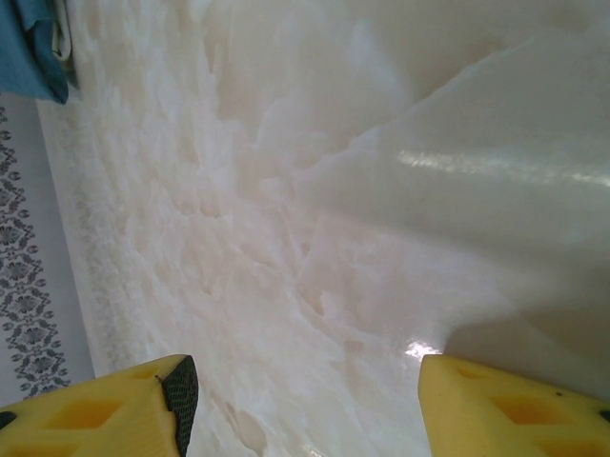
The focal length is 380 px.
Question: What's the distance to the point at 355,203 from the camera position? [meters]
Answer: 0.103 m

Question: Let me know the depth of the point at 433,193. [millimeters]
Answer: 85 mm

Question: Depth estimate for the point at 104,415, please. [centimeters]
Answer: 7.2 cm

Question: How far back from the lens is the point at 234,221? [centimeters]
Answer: 15.6 cm

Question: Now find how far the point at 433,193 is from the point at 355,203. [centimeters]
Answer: 2.4 cm

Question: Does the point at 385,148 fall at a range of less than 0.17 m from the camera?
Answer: Yes

